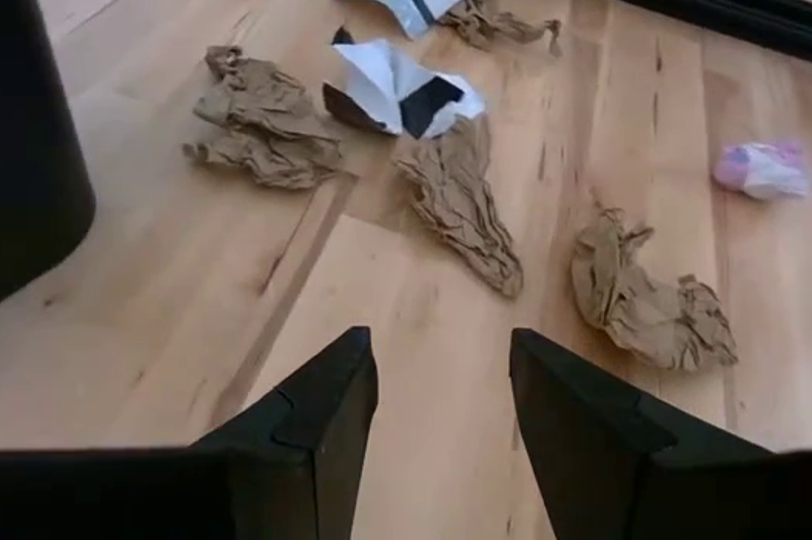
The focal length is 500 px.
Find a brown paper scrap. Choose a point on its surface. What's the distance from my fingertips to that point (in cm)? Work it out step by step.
Where the fingertips would meet: at (446, 357), depth: about 11.0 cm
Brown paper scrap: at (664, 322), depth: about 23.8 cm
Forward = object depth - fingertip depth = 23.8 - 11.0 = 12.8 cm
Right of the fingertips: about 11.7 cm
Down from the fingertips: about 0.6 cm
Total distance = sqrt(forward^2 + right^2 + down^2) = sqrt(12.8^2 + 11.7^2 + 0.6^2) = 17.4 cm
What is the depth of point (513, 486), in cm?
21.5
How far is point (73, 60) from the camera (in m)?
0.315
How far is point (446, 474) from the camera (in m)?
0.214
